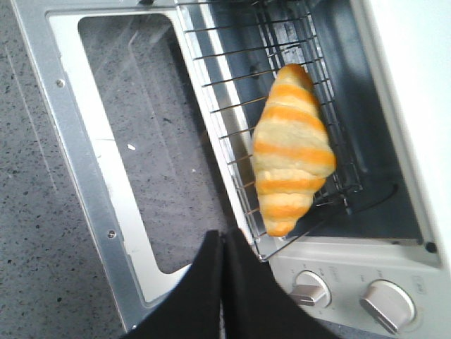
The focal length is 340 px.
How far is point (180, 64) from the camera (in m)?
0.374
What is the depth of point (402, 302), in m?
0.260
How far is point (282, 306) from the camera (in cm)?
7.1
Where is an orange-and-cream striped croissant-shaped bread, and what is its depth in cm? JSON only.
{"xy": [293, 157], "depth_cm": 29.2}
